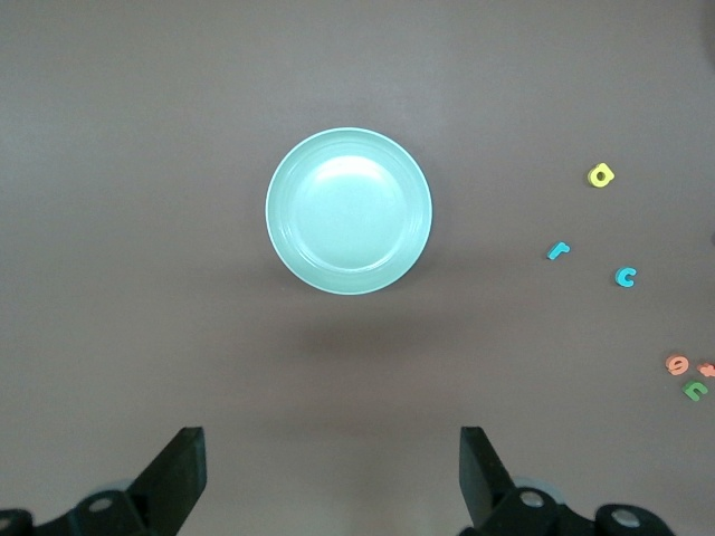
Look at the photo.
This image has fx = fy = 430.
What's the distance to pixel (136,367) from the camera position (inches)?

23.0

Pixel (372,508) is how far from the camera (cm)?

62.3

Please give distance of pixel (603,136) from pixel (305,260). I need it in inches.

15.4

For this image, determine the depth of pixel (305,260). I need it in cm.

53.9

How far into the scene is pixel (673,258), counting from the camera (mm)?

544

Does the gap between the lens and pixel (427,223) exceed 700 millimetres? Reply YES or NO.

NO.

